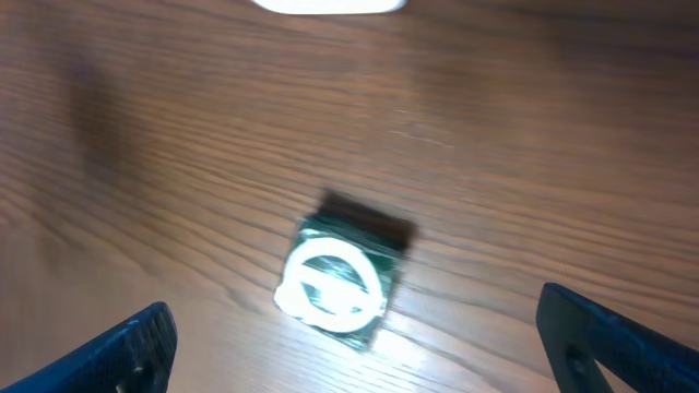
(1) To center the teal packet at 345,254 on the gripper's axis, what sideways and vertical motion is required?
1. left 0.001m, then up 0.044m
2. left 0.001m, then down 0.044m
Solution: 2.
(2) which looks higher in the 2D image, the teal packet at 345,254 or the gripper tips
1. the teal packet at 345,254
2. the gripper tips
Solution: 1.
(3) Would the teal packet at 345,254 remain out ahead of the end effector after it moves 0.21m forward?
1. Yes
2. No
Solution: 2.
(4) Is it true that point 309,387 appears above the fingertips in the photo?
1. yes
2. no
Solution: 2.
